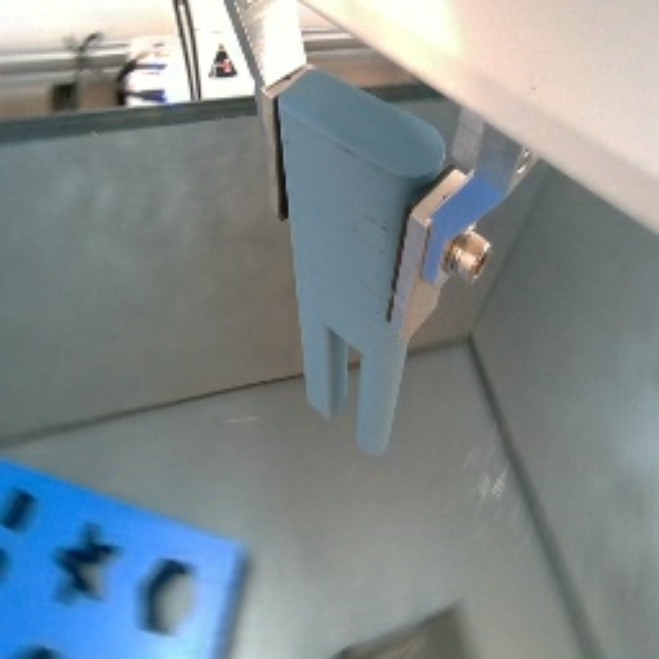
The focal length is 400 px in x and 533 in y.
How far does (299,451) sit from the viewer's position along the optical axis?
422mm

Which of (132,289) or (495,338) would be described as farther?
(495,338)

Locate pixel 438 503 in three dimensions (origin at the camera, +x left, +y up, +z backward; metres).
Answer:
(-0.119, -0.131, -0.409)

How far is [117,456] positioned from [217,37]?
1.270ft

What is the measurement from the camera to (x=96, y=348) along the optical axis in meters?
0.399

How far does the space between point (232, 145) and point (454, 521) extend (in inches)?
14.02

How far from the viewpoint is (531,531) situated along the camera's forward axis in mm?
404

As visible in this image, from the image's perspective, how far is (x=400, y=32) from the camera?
0.082m

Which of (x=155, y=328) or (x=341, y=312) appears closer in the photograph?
(x=341, y=312)

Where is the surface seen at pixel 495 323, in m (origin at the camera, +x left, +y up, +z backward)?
(-0.206, 0.008, -0.475)

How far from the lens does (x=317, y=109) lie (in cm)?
11.9

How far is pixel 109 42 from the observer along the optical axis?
28.55 inches

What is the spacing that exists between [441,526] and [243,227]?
30.0 cm

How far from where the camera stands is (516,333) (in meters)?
0.453

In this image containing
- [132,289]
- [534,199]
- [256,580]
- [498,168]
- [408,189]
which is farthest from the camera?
[534,199]

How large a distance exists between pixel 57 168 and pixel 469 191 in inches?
15.63

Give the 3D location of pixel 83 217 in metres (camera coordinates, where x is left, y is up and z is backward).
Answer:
(0.224, 0.081, -0.376)

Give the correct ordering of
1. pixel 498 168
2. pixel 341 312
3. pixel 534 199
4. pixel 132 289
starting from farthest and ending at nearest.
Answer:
pixel 534 199, pixel 132 289, pixel 341 312, pixel 498 168

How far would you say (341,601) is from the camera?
1.195 ft

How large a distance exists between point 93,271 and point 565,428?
0.477m

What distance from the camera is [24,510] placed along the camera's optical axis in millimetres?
347

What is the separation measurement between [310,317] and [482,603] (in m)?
0.310

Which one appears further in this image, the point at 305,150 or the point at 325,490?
the point at 325,490
